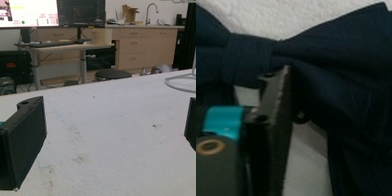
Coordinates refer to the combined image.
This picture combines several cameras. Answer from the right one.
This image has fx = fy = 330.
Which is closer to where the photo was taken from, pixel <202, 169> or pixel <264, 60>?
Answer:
Should be pixel <202, 169>.
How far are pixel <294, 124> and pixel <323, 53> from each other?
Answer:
Best guess: 24 mm.
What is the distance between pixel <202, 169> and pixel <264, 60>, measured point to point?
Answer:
About 46 mm, straight-line.
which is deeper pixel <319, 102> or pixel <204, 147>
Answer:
I'd go with pixel <319, 102>.
